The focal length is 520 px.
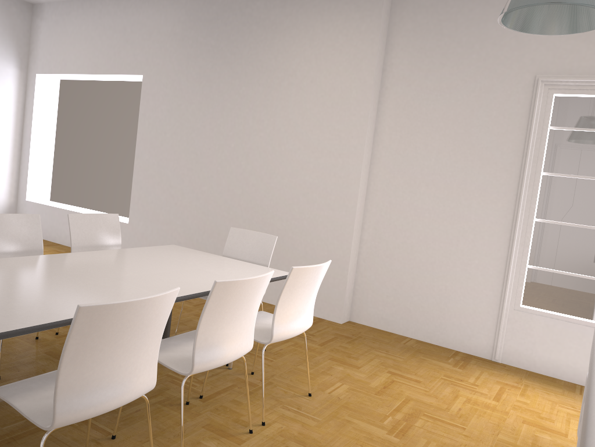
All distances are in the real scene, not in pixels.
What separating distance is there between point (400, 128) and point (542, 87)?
4.25ft

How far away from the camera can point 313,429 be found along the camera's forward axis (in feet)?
9.75

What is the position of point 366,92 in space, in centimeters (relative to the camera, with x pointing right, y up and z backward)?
(67, 117, -504)

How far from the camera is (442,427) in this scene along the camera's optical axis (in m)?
3.19

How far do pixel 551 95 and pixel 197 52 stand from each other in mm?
3904

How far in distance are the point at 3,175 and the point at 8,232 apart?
502cm

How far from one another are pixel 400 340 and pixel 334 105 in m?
2.40

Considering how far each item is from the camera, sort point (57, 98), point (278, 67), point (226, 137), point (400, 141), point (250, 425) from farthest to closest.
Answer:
point (57, 98), point (226, 137), point (278, 67), point (400, 141), point (250, 425)

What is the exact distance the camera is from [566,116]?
14.3 ft

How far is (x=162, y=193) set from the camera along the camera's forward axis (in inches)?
254

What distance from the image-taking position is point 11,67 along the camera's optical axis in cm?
771

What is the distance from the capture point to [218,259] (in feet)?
13.0

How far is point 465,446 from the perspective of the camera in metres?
2.98

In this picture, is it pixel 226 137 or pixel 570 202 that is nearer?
pixel 570 202

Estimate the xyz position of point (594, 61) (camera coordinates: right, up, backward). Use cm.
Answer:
(242, 123, -420)

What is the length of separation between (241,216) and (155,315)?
3815 mm

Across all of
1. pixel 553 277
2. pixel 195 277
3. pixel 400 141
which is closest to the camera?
pixel 195 277

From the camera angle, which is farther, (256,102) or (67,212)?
(67,212)

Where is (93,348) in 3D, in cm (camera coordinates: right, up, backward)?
(-73, -48, -183)

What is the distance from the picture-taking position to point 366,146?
5082 mm

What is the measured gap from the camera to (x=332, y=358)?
4.16 metres

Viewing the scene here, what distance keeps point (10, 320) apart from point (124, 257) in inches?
59.9

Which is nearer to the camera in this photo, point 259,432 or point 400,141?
point 259,432
